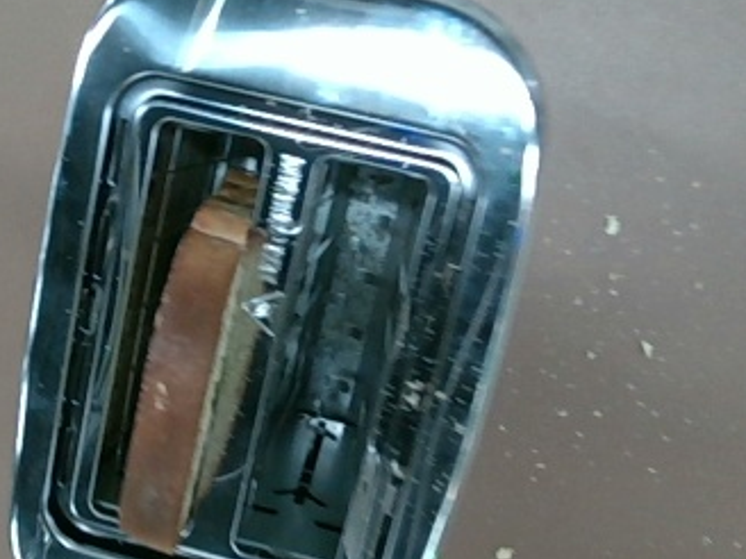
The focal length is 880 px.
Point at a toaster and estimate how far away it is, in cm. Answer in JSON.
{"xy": [278, 351], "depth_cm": 29.7}
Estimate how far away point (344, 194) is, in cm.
28.2
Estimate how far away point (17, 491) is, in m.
0.308
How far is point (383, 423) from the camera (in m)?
0.287
